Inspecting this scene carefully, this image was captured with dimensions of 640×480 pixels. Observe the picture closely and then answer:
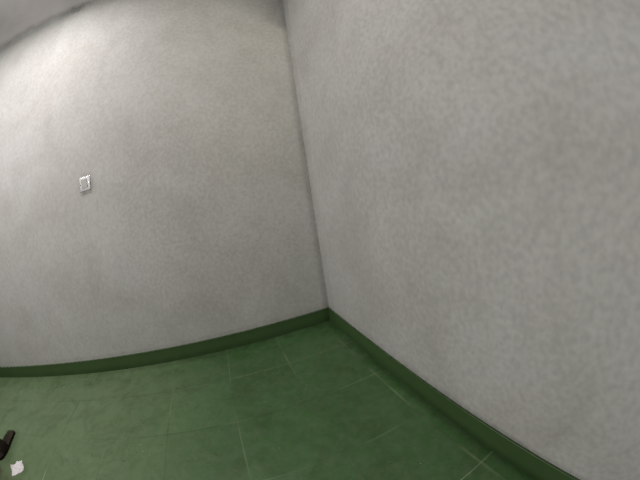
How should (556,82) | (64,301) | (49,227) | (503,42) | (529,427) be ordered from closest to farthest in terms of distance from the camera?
(556,82) < (503,42) < (529,427) < (49,227) < (64,301)

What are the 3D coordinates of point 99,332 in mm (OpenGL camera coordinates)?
(-1403, -588, -1163)

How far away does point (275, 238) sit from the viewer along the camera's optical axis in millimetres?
1556

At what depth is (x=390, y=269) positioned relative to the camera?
985mm

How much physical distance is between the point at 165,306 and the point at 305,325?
91.3 centimetres

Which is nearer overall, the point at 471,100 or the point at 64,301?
the point at 471,100

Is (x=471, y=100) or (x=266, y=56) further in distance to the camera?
(x=266, y=56)

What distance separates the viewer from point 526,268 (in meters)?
0.456

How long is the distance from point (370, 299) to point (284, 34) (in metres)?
1.787

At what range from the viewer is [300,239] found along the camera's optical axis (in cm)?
161.6

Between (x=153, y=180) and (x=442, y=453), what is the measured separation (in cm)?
182.9

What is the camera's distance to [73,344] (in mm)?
1077

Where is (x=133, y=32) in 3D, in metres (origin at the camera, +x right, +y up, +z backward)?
(-1.236, 1.376, -1.009)

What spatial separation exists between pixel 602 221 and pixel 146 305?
6.253ft

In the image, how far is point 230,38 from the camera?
1.279m

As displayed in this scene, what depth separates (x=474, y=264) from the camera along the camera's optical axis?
0.604 metres

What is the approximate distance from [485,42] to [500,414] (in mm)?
996

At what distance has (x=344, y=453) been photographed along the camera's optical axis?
0.687 meters

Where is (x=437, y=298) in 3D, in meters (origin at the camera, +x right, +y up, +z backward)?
(0.376, -0.187, -0.761)

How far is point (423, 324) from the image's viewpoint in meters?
0.845

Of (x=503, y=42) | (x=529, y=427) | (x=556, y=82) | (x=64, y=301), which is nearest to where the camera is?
(x=556, y=82)

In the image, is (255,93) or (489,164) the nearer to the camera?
(489,164)

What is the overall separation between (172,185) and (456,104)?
4.604 ft
